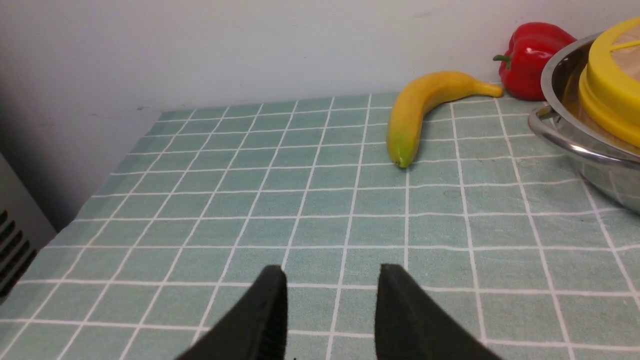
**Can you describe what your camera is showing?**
A tiled countertop with a yellow curved fruit and a red pepper near the back wall, a shiny metal container holding something yellow at the right, and two dark gripper fingers in front.

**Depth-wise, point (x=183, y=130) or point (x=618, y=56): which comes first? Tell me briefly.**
Point (x=618, y=56), by the look of it.

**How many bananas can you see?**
I can see one banana.

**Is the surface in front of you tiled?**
Yes, the surface is tiled.

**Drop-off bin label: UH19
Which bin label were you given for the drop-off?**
The drop-off bin label is UH19.

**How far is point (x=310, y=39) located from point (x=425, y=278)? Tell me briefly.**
About 33.9 cm.

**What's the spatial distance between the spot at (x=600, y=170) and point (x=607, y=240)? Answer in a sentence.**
The distance is about 4.9 cm.

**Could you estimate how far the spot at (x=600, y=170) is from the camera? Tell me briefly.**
Somewhere near 31.8 cm.

